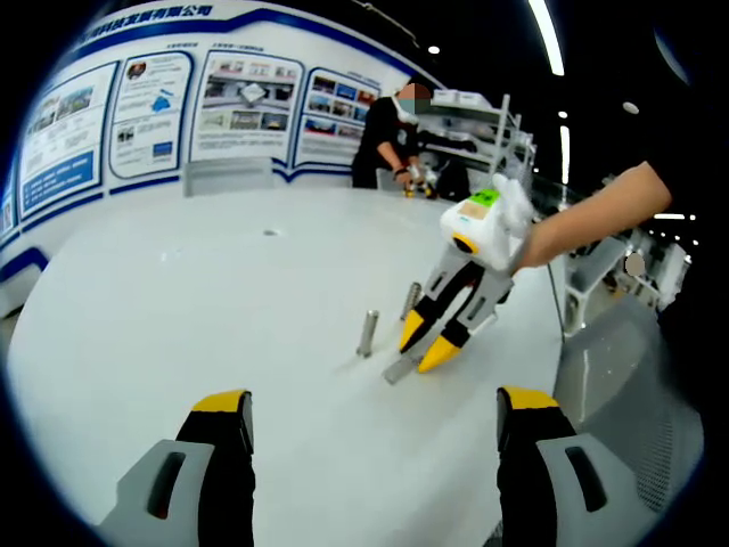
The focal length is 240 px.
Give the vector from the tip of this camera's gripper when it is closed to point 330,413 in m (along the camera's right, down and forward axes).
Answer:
(-0.038, 0.058, 0.070)

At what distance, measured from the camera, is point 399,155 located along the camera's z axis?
149.0 centimetres

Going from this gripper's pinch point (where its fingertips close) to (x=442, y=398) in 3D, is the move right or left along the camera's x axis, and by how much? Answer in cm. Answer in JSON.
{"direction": "right", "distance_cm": 6.9}

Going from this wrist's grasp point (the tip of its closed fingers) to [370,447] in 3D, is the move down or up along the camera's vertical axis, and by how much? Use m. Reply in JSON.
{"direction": "down", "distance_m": 0.077}

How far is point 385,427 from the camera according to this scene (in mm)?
181

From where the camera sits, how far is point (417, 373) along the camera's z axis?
244mm

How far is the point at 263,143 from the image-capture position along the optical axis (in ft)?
5.813

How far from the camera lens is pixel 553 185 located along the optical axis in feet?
11.479

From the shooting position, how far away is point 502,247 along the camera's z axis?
0.178 m

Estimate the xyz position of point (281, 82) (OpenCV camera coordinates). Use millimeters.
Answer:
(-797, -1767, 1526)

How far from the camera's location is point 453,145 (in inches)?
84.41

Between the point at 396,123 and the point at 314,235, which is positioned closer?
the point at 314,235

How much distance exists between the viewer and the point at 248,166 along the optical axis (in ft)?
2.948

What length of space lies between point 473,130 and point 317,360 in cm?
407.1

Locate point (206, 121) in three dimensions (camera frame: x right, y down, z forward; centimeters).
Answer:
(-132.4, -127.7, 129.9)

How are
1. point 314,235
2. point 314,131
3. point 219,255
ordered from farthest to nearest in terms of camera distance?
1. point 314,131
2. point 314,235
3. point 219,255

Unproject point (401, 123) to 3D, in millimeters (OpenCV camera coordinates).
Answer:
(205, -1038, 1364)

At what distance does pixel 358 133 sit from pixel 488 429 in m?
2.869

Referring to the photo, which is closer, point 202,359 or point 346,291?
point 202,359

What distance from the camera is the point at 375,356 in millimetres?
257

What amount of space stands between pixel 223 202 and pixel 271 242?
0.444 meters

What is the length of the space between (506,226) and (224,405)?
215mm

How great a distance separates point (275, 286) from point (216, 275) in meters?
0.104

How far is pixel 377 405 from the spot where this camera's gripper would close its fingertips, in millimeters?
104

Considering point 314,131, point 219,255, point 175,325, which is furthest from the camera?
point 314,131

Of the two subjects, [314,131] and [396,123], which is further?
[314,131]
